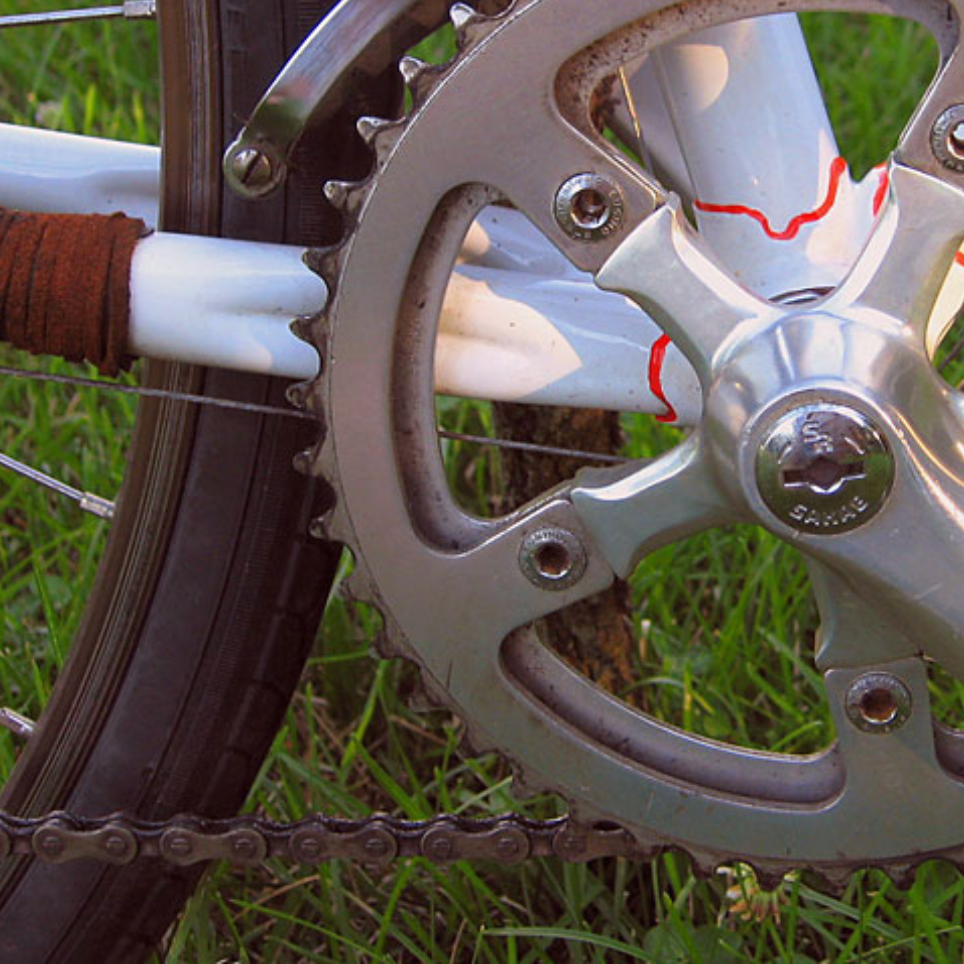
Tell me the distance from the viewpoint to the crank bolt at 823,468. In inches, please. Digits only. 17.9
What's the distance to the bicycle crankset from the camera position, in inches? Digits only. 17.9
Depth estimate for pixel 773,89, please. In inches, please. Digits only. 19.1
depth of pixel 505,537
In inches, please. Digits only. 18.7
Is distance camera to pixel 888,775 smaller than 10 inches? No
Depth of pixel 775,456 from the viewer, in inches? Digits only. 17.9
